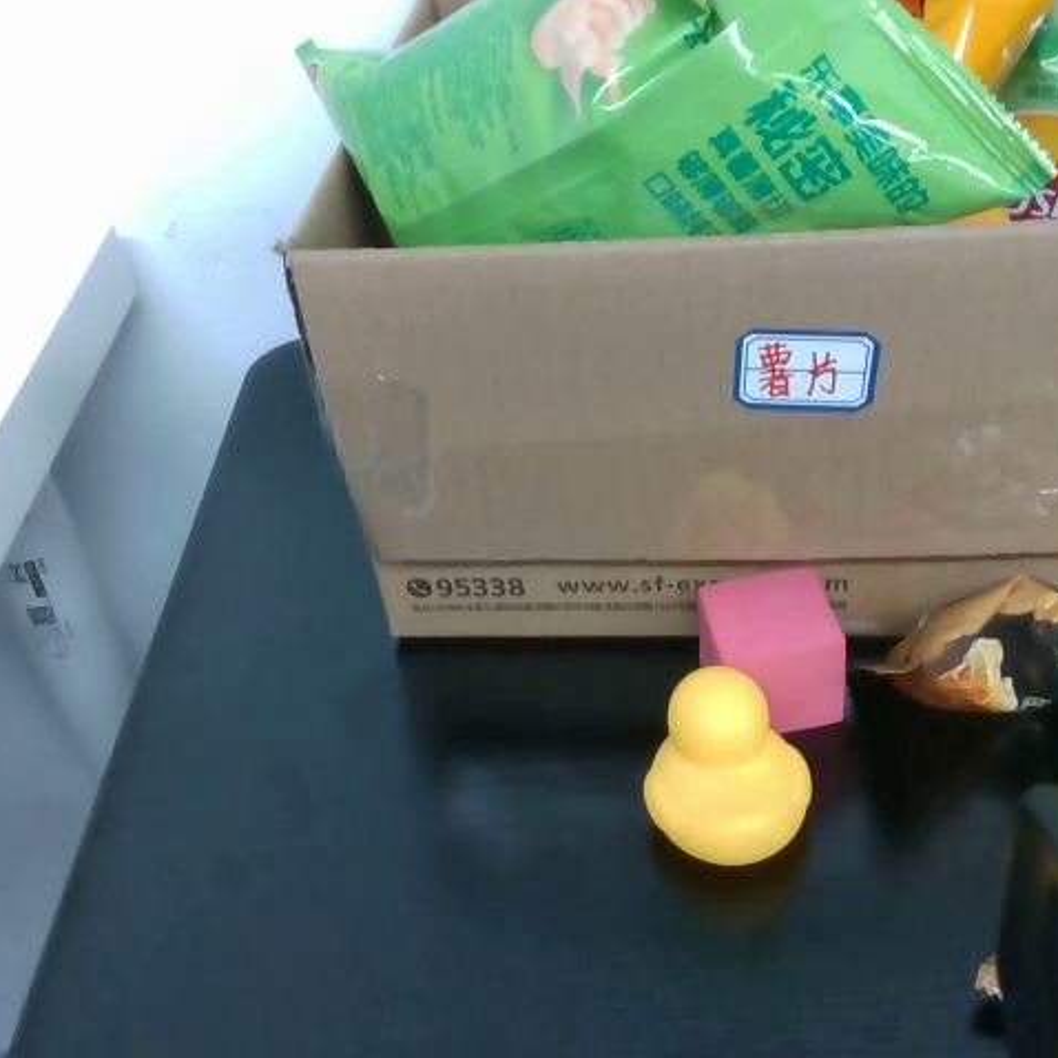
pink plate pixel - Can't see any pink plate
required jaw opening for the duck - 4 cm
